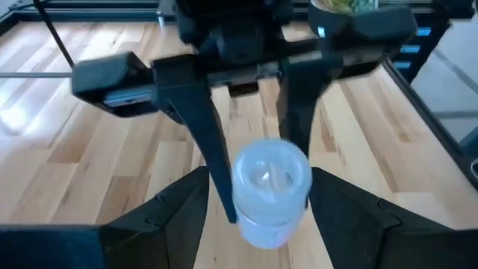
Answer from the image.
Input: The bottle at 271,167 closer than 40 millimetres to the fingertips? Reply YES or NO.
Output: YES
